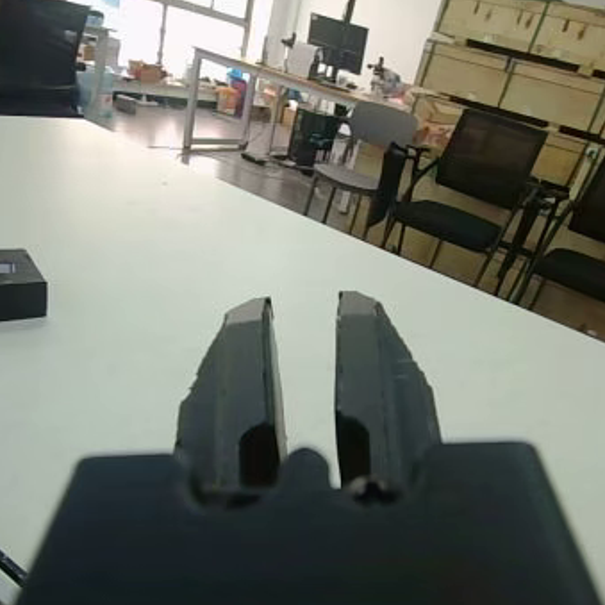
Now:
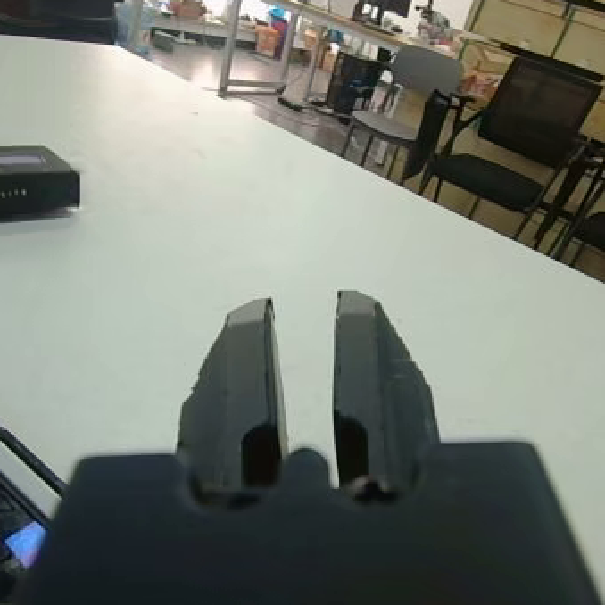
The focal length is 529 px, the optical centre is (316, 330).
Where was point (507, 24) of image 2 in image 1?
[454, 78]
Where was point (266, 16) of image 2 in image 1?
[226, 78]
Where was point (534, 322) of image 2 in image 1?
[507, 373]
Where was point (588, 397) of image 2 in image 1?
[565, 448]
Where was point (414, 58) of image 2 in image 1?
[370, 113]
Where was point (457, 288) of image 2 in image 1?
[430, 344]
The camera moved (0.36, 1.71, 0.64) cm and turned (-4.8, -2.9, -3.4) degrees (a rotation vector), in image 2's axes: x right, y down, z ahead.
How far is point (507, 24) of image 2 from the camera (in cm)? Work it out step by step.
Match in image 1: (454, 78)
Lens distortion: small
Without the rotation = (454, 78) rotated by (4.8, 2.9, 3.4) degrees = (507, 27)
Parallax in y = 27 − 24 = 3 px, too small to triangulate
Estimated depth ≈ 300.4 cm
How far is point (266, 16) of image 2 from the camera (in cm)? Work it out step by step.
Match in image 1: (226, 78)
Lens distortion: small
Without the rotation = (226, 78) rotated by (4.8, 2.9, 3.4) degrees = (267, 19)
Parallax in y = 19 − 16 = 3 px, too small to triangulate
Estimated depth ≈ 468.1 cm
